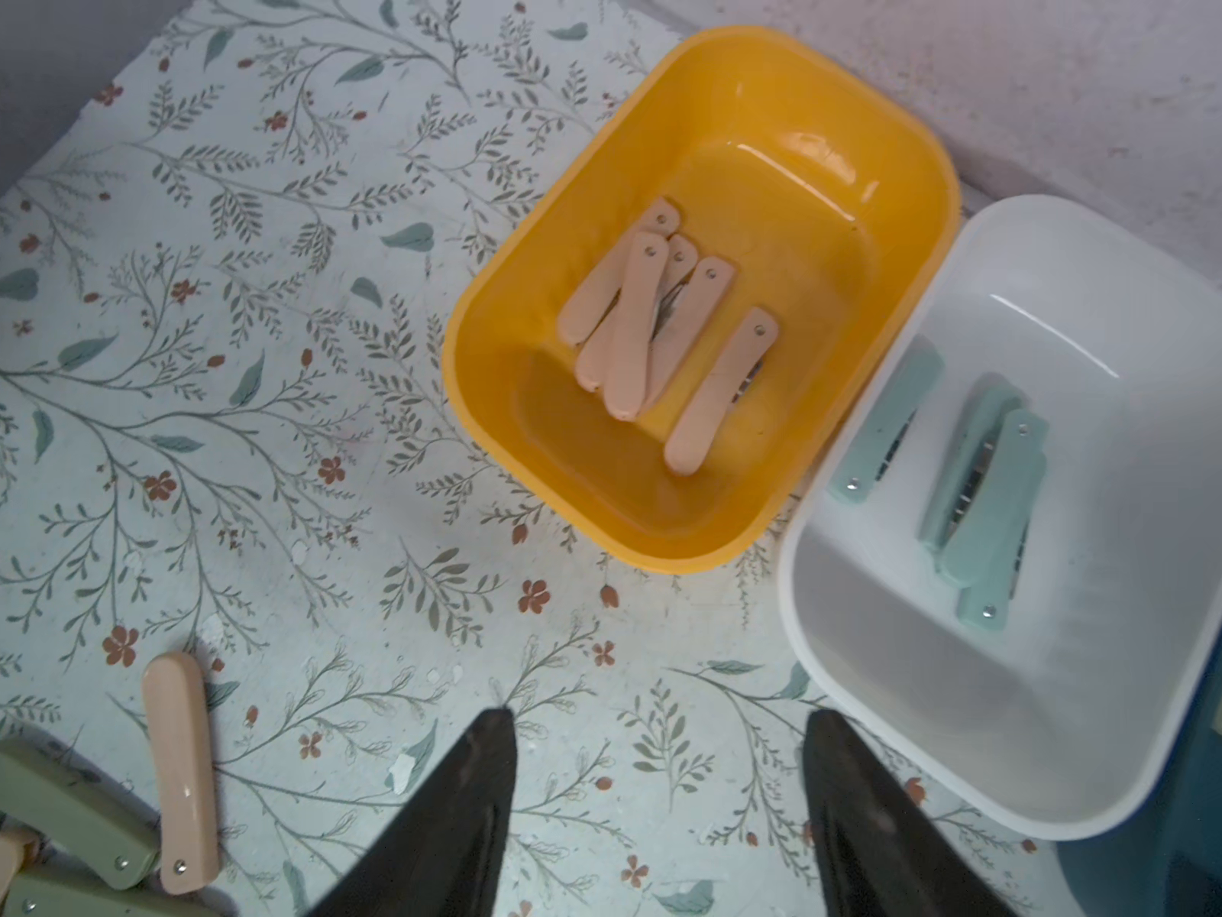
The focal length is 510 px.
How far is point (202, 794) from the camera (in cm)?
24.3
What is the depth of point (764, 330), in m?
0.292
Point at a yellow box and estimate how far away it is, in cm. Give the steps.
Position in the image: (458, 372)
Edges: (554, 186), (854, 401)
Size in pixels = sqrt((854 - 554)^2 + (401 - 186)^2) = 369 px
Actual size: about 16.8 cm
Depth = focal length * actual size / size in pixels = 510 * 16.8 / 369 = 23.2 cm
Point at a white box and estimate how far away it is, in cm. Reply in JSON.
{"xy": [793, 604], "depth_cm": 20.9}
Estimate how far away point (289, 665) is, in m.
0.263
